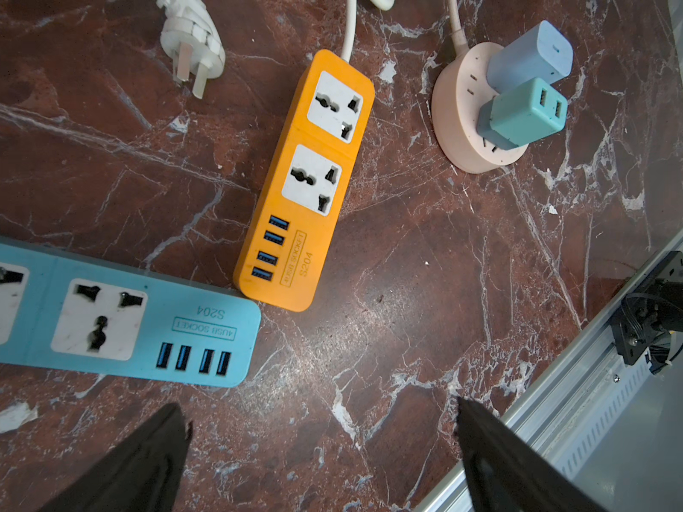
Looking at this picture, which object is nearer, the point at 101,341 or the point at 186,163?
the point at 101,341

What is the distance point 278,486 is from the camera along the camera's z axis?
0.674 ft

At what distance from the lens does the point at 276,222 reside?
0.176 meters

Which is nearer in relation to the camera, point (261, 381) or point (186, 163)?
point (186, 163)

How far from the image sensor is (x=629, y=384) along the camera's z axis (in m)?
0.421

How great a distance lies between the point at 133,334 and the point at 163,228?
0.206ft

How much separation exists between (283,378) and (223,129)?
0.169 m

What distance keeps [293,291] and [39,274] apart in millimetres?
125

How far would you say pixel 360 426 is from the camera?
0.776ft

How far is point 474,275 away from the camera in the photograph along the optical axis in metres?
0.295

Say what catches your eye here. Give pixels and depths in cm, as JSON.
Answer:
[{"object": "blue strip", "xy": [81, 306], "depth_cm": 13.0}, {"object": "blue plug", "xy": [529, 55], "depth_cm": 22.8}, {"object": "teal plug", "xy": [522, 110], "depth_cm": 21.8}]

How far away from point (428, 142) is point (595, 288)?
12.04 inches

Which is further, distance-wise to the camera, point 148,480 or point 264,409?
point 264,409

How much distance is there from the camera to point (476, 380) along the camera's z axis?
11.66 inches

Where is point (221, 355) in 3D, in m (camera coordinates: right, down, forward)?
(-0.070, 0.054, 0.161)

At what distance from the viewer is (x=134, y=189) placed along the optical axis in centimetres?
16.4

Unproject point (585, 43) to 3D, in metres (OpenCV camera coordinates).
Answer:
(0.302, -0.249, 0.381)

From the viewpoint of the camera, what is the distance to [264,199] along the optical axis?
0.176 metres
